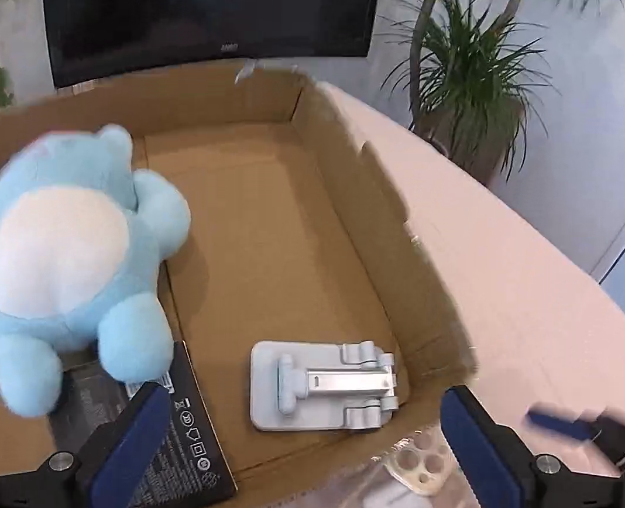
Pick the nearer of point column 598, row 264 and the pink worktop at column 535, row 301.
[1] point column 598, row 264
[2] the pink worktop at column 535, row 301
2

